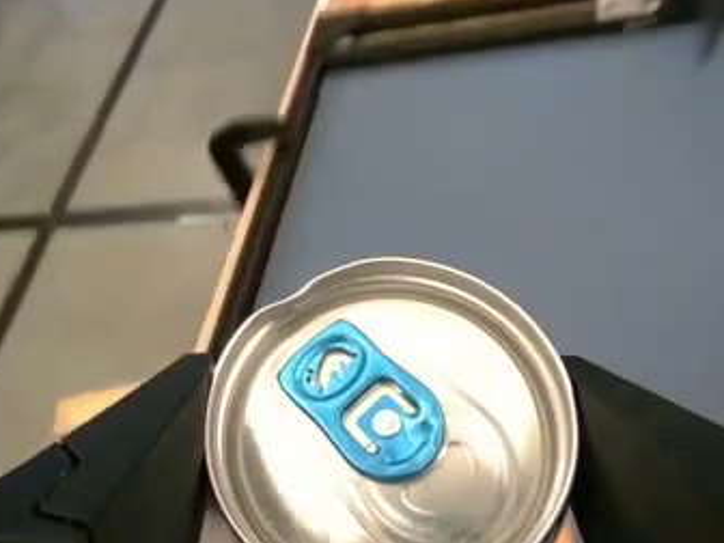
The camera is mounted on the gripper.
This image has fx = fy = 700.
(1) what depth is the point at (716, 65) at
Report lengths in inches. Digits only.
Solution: 24.1
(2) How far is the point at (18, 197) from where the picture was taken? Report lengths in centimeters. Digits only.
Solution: 253.2
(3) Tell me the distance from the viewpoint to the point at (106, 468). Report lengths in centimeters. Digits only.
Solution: 6.8
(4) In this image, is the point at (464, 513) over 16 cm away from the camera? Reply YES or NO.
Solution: NO
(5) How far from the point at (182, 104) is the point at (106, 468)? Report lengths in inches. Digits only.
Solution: 104.0
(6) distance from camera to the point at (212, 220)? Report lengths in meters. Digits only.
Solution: 2.103
